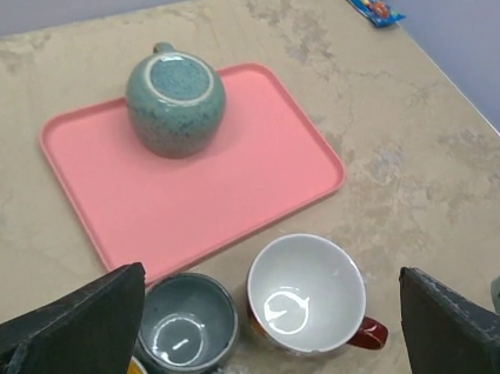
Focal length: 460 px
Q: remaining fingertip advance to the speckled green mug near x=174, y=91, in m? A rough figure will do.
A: 0.32 metres
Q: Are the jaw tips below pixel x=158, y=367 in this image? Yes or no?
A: No
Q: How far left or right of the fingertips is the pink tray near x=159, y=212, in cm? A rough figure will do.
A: Left: 14 centimetres
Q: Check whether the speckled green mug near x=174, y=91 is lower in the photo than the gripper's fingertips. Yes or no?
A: No
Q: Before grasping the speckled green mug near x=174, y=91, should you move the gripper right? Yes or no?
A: No
